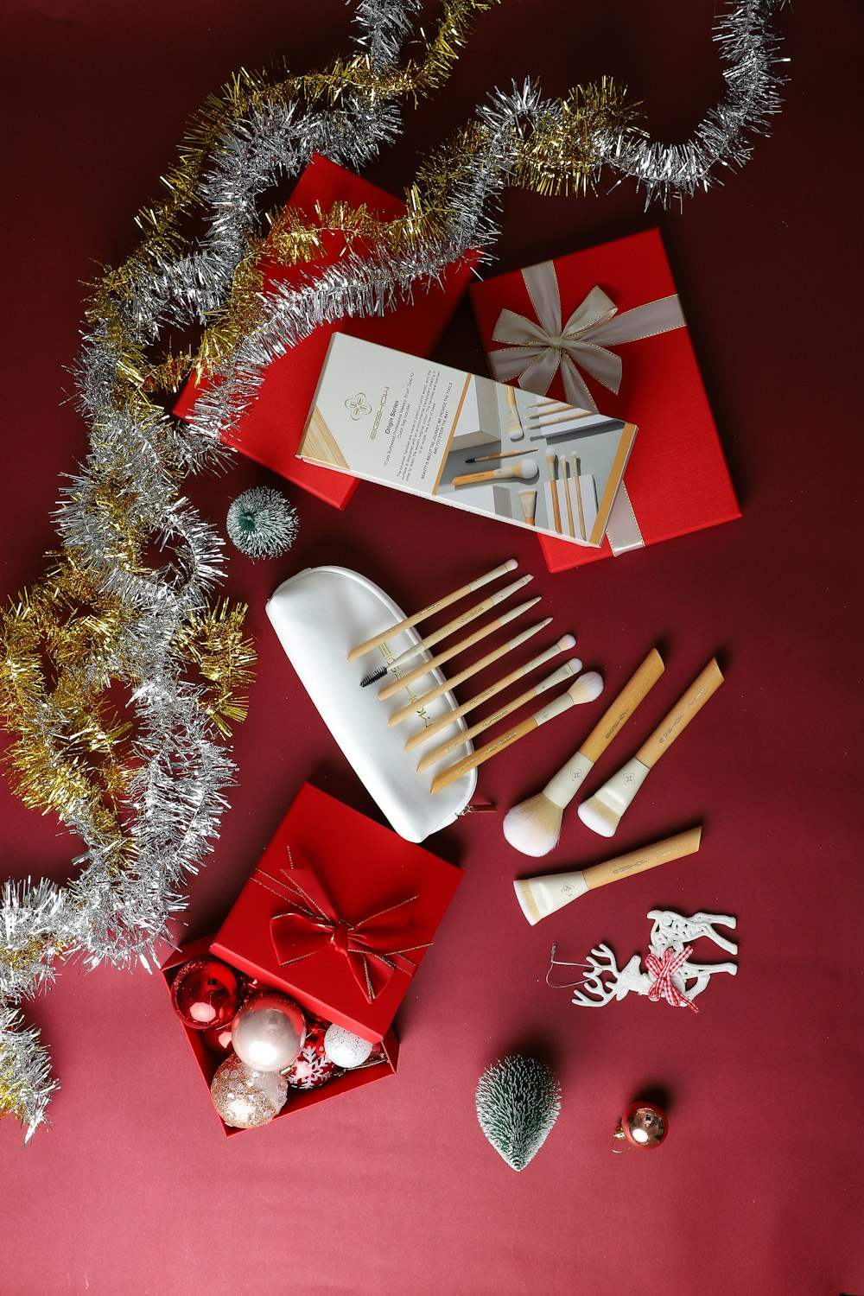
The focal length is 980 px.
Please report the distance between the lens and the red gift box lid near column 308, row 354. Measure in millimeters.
Depth: 653 millimeters.

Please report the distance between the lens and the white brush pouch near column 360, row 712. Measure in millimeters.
Depth: 671 millimeters.

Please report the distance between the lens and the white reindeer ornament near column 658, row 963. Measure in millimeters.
Depth: 708 millimeters.

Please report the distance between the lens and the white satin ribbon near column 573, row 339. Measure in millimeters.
Depth: 665 millimeters.

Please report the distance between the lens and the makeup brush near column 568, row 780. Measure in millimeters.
Depth: 697 millimeters.

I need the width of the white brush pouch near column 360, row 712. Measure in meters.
0.083 meters wide.

